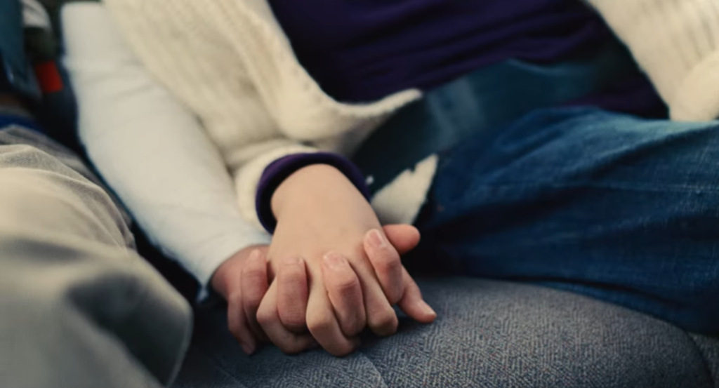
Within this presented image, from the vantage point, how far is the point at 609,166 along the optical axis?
46cm

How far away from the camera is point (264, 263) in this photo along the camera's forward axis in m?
0.40

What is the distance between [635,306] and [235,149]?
40 centimetres

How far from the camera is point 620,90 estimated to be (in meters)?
0.62

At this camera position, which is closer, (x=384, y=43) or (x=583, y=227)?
(x=583, y=227)

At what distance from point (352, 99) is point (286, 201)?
186mm

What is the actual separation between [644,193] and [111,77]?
1.72 ft

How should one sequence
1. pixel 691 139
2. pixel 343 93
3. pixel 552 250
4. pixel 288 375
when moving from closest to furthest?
pixel 288 375 → pixel 691 139 → pixel 552 250 → pixel 343 93

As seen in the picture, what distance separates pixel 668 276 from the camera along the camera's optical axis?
1.41 feet

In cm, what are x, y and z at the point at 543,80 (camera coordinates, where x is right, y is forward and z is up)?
(19, 59, 12)

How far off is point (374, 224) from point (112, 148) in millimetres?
289

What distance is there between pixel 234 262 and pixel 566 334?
27 centimetres

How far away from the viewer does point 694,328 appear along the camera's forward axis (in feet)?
1.42

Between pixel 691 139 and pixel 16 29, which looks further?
pixel 16 29

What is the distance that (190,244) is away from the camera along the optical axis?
0.50 metres

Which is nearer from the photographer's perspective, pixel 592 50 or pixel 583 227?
pixel 583 227

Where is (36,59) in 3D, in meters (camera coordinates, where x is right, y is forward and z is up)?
(-0.35, 0.60, 0.14)

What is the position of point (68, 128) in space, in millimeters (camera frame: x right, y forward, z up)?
(-313, 600, 70)

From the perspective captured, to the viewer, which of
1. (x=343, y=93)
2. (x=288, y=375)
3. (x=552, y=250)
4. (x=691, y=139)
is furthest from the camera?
(x=343, y=93)

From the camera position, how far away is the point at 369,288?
0.36 metres

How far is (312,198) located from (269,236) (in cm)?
10

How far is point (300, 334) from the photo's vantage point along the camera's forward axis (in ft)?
1.22

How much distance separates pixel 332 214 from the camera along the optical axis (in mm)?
408
